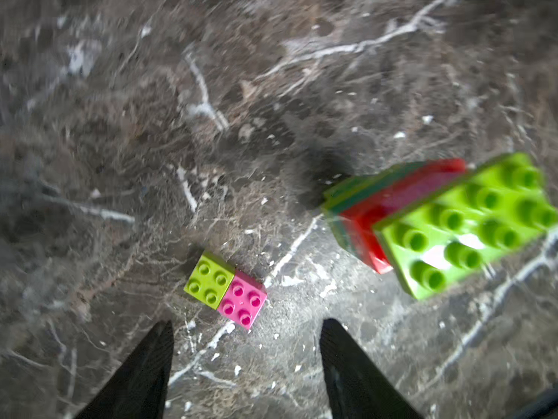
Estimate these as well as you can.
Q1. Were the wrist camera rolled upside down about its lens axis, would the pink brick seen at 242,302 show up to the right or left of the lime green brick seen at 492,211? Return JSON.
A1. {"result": "right"}

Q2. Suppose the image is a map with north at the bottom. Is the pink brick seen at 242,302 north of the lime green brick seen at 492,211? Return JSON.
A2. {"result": "yes"}

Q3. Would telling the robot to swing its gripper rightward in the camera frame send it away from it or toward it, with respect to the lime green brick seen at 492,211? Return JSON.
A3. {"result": "toward it"}

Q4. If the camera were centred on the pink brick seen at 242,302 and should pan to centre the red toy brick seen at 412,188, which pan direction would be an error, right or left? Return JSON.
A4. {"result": "left"}

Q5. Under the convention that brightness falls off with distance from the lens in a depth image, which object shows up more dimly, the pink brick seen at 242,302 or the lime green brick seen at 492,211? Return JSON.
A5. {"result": "the pink brick"}

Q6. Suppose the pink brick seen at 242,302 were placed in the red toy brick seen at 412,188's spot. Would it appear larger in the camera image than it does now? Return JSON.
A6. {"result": "yes"}

